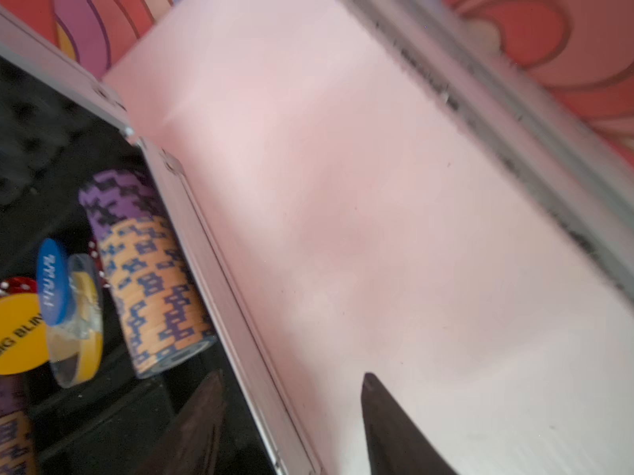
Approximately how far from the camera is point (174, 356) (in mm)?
120

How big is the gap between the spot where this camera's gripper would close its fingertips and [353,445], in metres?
0.06

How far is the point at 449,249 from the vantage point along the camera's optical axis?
0.448 ft

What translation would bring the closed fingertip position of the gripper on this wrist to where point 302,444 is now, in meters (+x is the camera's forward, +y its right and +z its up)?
(0.035, 0.001, -0.044)

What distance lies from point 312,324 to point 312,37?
0.17m

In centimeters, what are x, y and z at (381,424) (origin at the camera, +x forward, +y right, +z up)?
(7.9, 1.8, -5.0)

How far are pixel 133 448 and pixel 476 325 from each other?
0.662 ft

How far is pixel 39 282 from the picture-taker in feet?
0.48

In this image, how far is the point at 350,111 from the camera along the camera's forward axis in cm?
16.2

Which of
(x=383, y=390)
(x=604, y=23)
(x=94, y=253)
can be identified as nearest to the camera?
(x=383, y=390)

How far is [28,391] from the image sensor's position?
0.510 ft

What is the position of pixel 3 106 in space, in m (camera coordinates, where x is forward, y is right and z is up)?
(0.121, -0.162, 0.063)

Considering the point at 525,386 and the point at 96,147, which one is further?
the point at 96,147

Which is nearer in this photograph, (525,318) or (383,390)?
(383,390)

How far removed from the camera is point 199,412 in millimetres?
70

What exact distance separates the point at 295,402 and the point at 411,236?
99 mm

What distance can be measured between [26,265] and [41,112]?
93 millimetres

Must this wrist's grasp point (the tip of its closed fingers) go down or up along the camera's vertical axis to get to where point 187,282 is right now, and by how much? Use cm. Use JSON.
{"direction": "up", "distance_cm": 2.8}

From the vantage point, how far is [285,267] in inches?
5.96

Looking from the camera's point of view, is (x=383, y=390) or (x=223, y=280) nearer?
(x=383, y=390)

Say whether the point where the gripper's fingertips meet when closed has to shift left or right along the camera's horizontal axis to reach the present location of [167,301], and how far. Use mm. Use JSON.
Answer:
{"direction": "left", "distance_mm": 66}

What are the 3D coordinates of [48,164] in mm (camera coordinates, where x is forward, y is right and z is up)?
(153, -172, 43)

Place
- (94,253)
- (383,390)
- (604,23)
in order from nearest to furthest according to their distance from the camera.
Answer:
(383,390) → (604,23) → (94,253)

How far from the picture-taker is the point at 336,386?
0.441 ft

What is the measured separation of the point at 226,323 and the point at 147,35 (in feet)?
0.80

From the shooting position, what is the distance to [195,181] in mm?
176

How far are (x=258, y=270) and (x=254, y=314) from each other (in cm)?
2.4
